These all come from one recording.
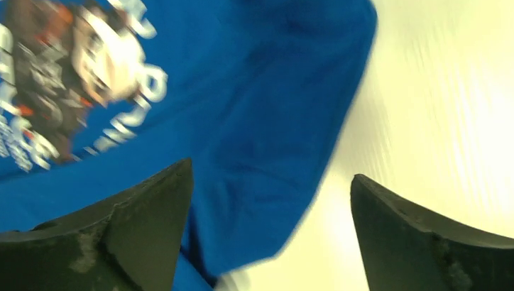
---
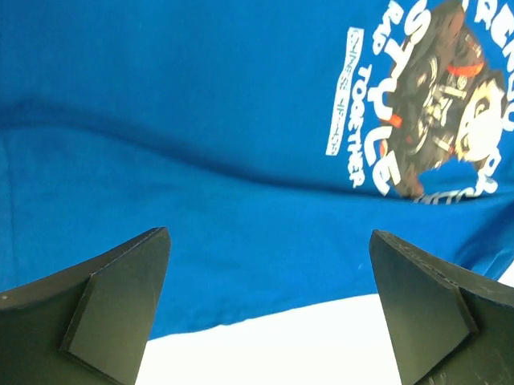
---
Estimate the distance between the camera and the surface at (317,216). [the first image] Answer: The surface at (317,216) appears at a camera distance of 24.0 cm.
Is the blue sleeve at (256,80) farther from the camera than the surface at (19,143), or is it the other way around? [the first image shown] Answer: Of the pair the blue sleeve at (256,80) and the surface at (19,143), the one farther out is the surface at (19,143).
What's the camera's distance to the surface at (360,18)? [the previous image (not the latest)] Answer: The surface at (360,18) sits 19.7 cm from the camera.
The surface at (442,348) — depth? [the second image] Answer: From where the picture was taken, the surface at (442,348) is about 8.4 cm away.
